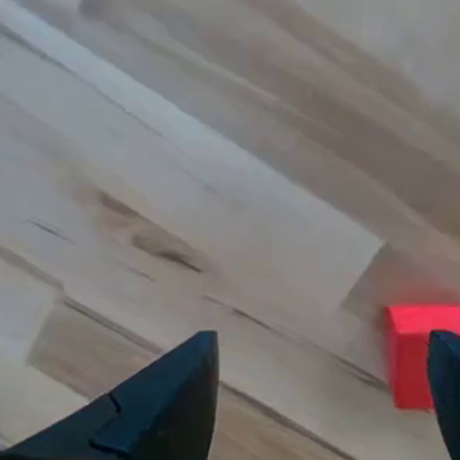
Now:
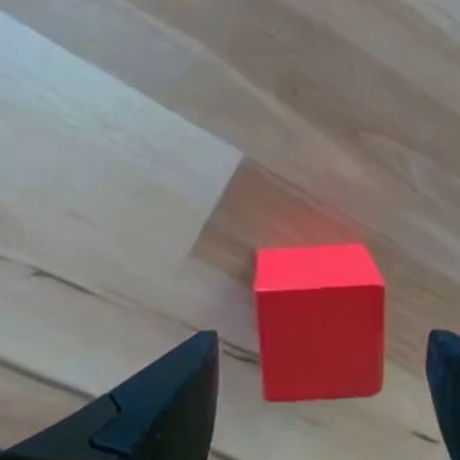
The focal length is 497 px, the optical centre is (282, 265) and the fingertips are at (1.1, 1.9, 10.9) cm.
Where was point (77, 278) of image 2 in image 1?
[261, 318]
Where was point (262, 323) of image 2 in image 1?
[389, 357]
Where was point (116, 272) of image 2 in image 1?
[288, 315]
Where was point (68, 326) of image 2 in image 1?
[251, 351]
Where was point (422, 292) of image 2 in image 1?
out of view
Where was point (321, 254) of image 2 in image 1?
[435, 312]
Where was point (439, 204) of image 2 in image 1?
out of view
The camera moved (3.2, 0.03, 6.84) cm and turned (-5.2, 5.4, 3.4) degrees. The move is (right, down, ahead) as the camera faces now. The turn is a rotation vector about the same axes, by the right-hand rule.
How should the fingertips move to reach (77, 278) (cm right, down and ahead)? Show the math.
In image 1: (261, 318)
Lens distortion: small
With the camera's turn undone = (261, 318) rotated by (5.2, -5.4, -3.4) degrees = (216, 275)
Shift in x = 216 - 77 = 139 px
Pixels from centre = 216 - 282 = -66 px
Depth = (focal length * move right - pixels from centre * move ahead) / shift = (497 * 3.2 - (-66) * 6.84) / 139 = (1590.4 - (-451.44)) / 139 = 2041.84 / 139 = 14.7 cm
Right of the camera = (x - centre x) * depth / focal length = (77 - 282) * 14.7 / 497 = -6.1 cm
Down from the camera = (y - centre y) * depth / focal length = (278 - 265) * 14.7 / 497 = 0.4 cm
From the fingertips = (right, down, depth) - fingertips = (-6.1, 0.4, 14.7) - (1.1, 1.9, 10.9) = (-7.2, -1.5, 3.8) cm
Between the fingers? no
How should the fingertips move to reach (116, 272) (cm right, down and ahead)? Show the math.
In image 1: (288, 315)
Lens distortion: small
With the camera's turn undone = (288, 315) rotated by (5.2, -5.4, -3.4) degrees = (243, 271)
Shift in x = 243 - 116 = 127 px
Pixels from centre = 243 - 282 = -39 px
Depth = (focal length * move right - pixels from centre * move ahead) / shift = (497 * 3.2 - (-39) * 6.84) / 127 = (1590.4 - (-266.76)) / 127 = 1857.16 / 127 = 14.6 cm
Right of the camera = (x - centre x) * depth / focal length = (116 - 282) * 14.6 / 497 = -4.9 cm
Down from the camera = (y - centre y) * depth / focal length = (272 - 265) * 14.6 / 497 = 0.2 cm
From the fingertips = (right, down, depth) - fingertips = (-4.9, 0.2, 14.6) - (1.1, 1.9, 10.9) = (-6.0, -1.7, 3.7) cm
Between the fingers? no
